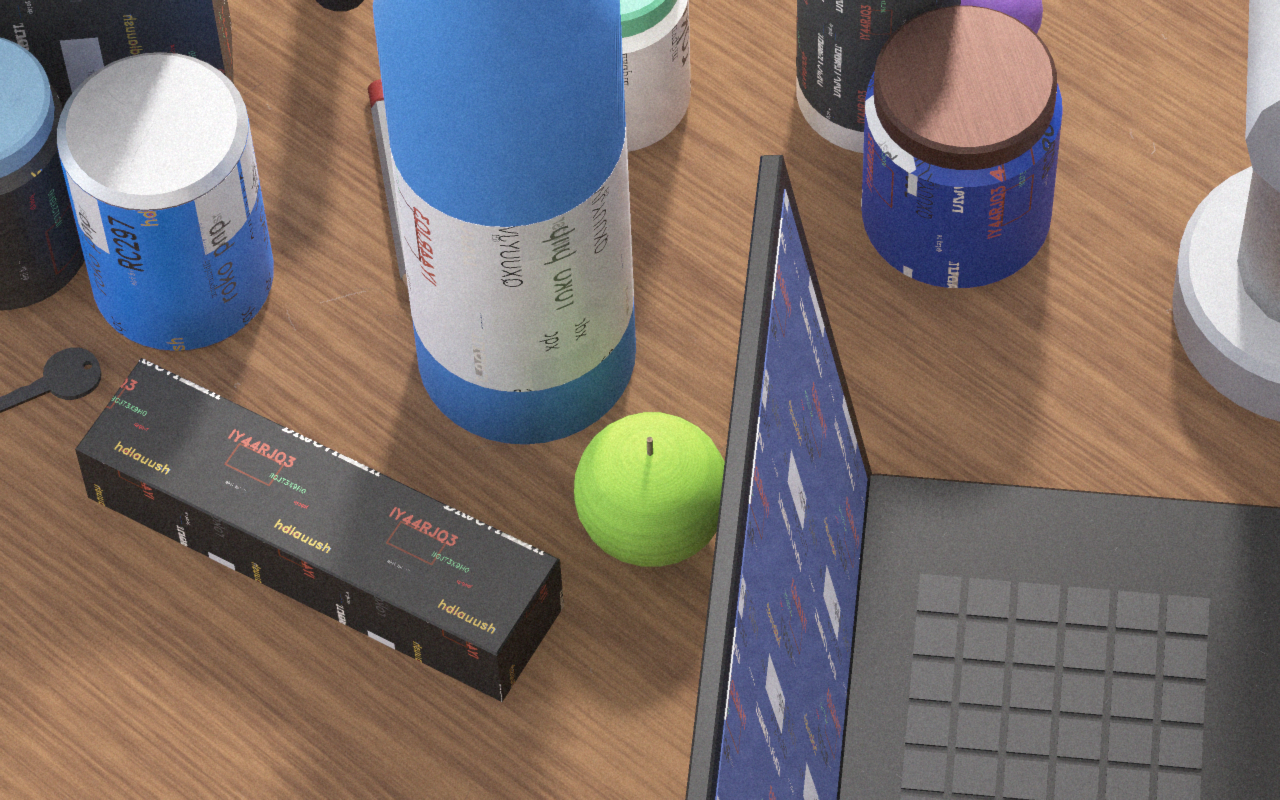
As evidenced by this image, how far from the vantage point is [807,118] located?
5.803ft

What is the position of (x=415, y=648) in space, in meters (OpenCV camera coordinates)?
(-0.086, 0.095, 1.634)

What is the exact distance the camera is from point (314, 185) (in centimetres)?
176.0

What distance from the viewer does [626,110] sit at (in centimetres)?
173.3

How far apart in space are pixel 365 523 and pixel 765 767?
0.805 feet

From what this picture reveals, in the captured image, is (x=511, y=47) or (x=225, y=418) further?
(x=225, y=418)

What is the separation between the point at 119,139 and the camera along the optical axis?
1.640 m

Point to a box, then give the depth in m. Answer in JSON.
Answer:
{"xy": [322, 529], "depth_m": 1.629}

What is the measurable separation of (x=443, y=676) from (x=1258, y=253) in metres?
0.355

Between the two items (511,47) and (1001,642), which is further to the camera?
(1001,642)

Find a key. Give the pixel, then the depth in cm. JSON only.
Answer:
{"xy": [60, 379], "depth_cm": 171.0}

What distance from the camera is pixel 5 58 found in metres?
1.667

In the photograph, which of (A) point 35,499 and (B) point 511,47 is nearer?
(B) point 511,47

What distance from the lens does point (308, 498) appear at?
1637mm

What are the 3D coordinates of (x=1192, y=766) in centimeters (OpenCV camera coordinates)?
(20.7, 13.7, 159.7)

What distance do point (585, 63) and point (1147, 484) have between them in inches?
12.56

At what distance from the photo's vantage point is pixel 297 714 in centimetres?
163.2

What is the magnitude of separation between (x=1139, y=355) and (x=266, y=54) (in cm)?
38.9

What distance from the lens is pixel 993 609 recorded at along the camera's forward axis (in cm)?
163.4
